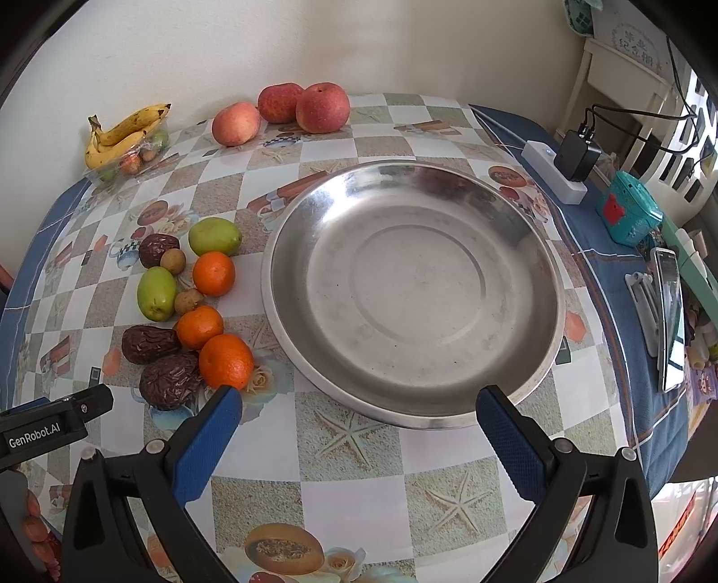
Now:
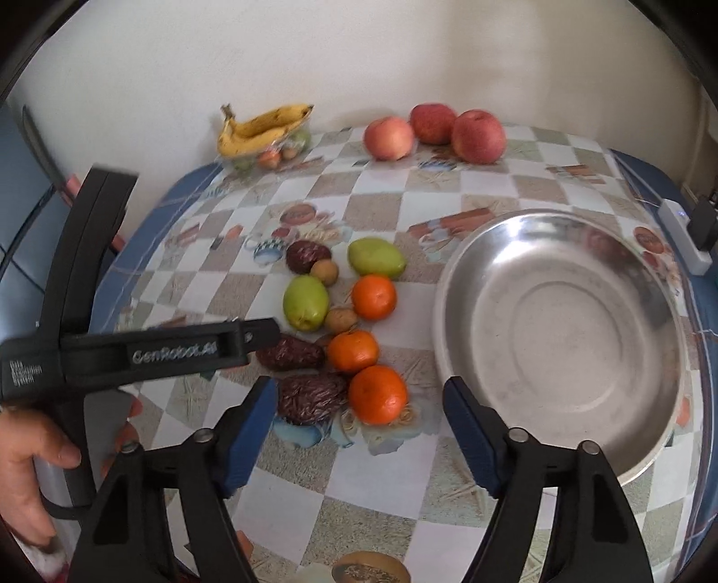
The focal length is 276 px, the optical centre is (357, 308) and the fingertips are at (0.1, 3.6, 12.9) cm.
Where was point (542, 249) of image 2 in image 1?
[376, 198]
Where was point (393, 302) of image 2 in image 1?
[231, 274]
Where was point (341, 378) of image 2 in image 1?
[194, 354]
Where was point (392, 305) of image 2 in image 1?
[231, 277]
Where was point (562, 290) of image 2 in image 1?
[405, 233]
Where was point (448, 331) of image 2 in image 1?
[278, 289]
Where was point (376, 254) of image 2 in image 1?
[212, 233]
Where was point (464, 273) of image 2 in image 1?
[292, 234]
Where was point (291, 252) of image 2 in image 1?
[142, 248]
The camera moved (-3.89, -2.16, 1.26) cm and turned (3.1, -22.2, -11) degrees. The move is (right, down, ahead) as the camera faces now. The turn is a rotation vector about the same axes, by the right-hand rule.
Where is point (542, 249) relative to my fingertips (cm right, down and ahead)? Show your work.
In image 1: (376, 198)
Lens distortion: too large to triangulate
Depth ≈ 20.9 cm
Right of the camera ≈ 17.0 cm
Down from the camera ≈ -5.4 cm
From the fingertips = (right, down, depth) − fingertips = (17.0, -5.4, 20.9) − (0.1, 3.6, 12.9) = (16.9, -9.0, 8.0) cm
Would the fingertips close on that exact spot? no
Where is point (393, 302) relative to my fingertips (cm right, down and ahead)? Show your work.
In image 1: (231, 274)
Lens distortion: too large to triangulate
Depth ≈ 21.1 cm
Right of the camera = (x − centre x) × depth / focal length = (393 − 357) × 21.1 / 276 = 2.8 cm
Down from the camera = (y − centre y) × depth / focal length = (302 − 308) × 21.1 / 276 = -0.5 cm
From the fingertips = (right, down, depth) − fingertips = (2.8, -0.5, 21.1) − (0.1, 3.6, 12.9) = (2.7, -4.1, 8.2) cm
Would the fingertips close on that exact spot? no
